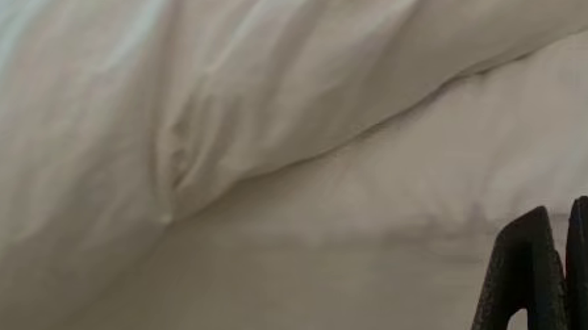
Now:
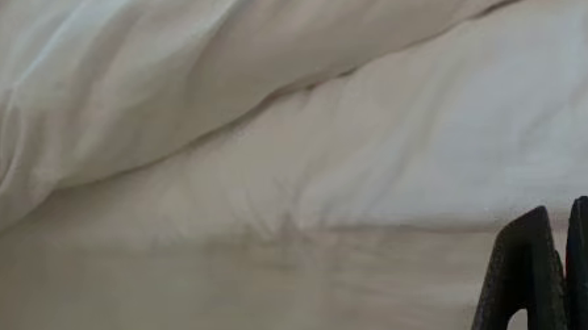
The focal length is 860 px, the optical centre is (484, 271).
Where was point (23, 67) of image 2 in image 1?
[216, 52]
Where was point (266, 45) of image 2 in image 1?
[455, 27]
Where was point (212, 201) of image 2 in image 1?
[393, 192]
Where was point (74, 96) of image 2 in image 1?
[269, 82]
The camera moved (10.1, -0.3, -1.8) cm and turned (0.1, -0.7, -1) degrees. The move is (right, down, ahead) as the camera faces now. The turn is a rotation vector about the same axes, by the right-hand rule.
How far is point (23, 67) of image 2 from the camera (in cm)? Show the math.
Match in image 1: (216, 52)
Lens distortion: small
Without the rotation = (216, 52) rotated by (-0.1, 0.7, 1) degrees = (231, 50)
Shift in x = 231 - 23 = 208 px
Pixels from centre = 231 - 484 = -253 px
Depth = (focal length * move right - pixels from centre * move ahead) / shift = (860 * 10.1 - (-253) * (-1.8)) / 208 = (8686 - 455.4) / 208 = 8230.6 / 208 = 39.6 cm
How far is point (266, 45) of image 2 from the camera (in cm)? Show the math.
Match in image 1: (455, 27)
Lens distortion: small
Without the rotation = (455, 27) rotated by (-0.1, 0.7, 1) degrees = (470, 28)
Shift in x = 470 - 266 = 204 px
Pixels from centre = 470 - 484 = -14 px
Depth = (focal length * move right - pixels from centre * move ahead) / shift = (860 * 10.1 - (-14) * (-1.8)) / 204 = (8686 - 25.2) / 204 = 8660.8 / 204 = 42.5 cm
